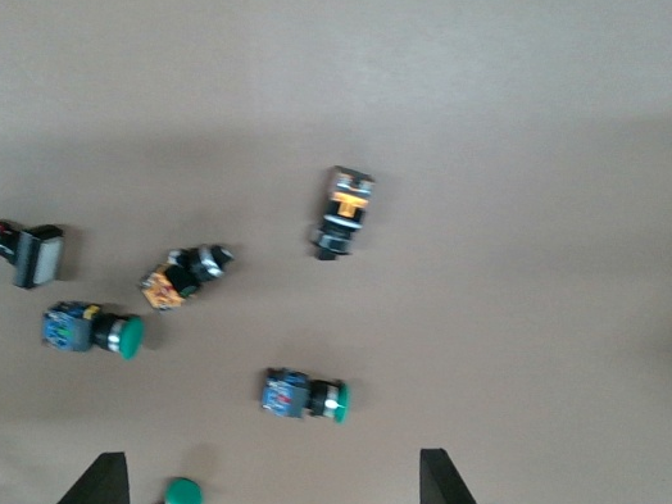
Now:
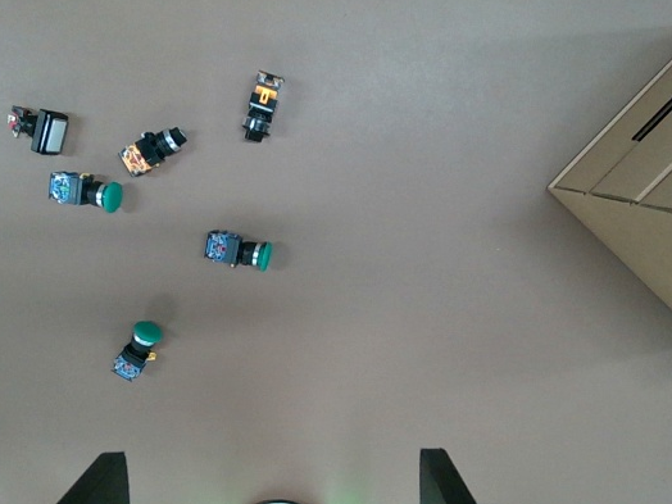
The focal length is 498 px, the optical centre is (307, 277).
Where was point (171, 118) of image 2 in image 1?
[208, 229]
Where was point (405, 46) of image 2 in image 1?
[540, 124]
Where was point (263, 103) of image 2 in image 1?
[345, 215]
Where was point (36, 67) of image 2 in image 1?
[13, 165]
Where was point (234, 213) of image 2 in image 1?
[296, 346]
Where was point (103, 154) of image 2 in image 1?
[115, 279]
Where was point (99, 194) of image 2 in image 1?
[113, 337]
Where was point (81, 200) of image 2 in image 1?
[88, 345]
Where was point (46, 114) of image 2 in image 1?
[32, 237]
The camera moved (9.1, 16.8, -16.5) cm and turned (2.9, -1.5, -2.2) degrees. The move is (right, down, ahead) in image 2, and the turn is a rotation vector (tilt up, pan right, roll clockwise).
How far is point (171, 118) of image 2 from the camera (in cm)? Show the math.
Match in image 1: (208, 229)
Lens distortion: small
With the camera's turn undone = (208, 229) rotated by (-2.9, 1.5, 2.2) degrees = (223, 251)
Disparity in y = 251 - 118 = 133 px
Pixels from centre = 251 - 277 = -26 px
Depth = (focal length * move down - pixels from centre * move ahead) / disparity = (498 * 16.8 - (-26) * (-16.5)) / 133 = (8366.4 - 429) / 133 = 7937.4 / 133 = 59.7 cm
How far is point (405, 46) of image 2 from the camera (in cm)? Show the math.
Match in image 1: (540, 124)
Lens distortion: small
With the camera's turn undone = (540, 124) rotated by (-2.9, 1.5, 2.2) degrees = (558, 159)
Disparity in x = 558 - 405 = 153 px
Pixels from centre = 558 - 307 = 251 px
Depth = (focal length * move right - pixels from centre * move ahead) / disparity = (498 * 9.1 - 251 * (-16.5)) / 153 = (4531.8 - (-4141.5)) / 153 = 8673.3 / 153 = 56.7 cm
